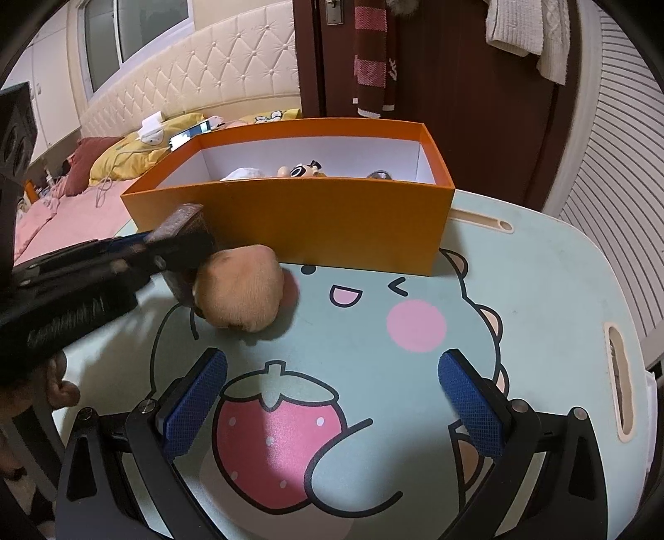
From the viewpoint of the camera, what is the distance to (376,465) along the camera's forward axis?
0.297 feet

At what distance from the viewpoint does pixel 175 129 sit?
65.3cm

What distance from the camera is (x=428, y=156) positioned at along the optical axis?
17.0 centimetres

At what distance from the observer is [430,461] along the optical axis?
8.9 centimetres

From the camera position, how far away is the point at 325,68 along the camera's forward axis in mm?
548

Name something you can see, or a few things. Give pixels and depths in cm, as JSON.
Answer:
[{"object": "cartoon table", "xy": [540, 291], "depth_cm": 14.7}, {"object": "tan plush", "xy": [241, 287], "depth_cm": 12.6}]

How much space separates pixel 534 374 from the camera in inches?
4.24

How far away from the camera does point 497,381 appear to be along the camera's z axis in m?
0.110

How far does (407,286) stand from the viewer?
0.159m

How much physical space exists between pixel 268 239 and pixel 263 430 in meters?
0.114

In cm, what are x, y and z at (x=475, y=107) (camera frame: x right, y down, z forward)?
(38.2, -44.6, 48.4)

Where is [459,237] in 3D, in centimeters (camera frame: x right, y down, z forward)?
(10.5, -3.2, 18.9)

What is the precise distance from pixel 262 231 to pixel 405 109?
25.27 inches

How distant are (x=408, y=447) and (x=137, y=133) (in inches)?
49.39

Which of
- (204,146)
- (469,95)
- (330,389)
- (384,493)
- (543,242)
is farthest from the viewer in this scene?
(469,95)

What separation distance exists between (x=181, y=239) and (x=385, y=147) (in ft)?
0.627

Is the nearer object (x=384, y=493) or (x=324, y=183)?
(x=384, y=493)
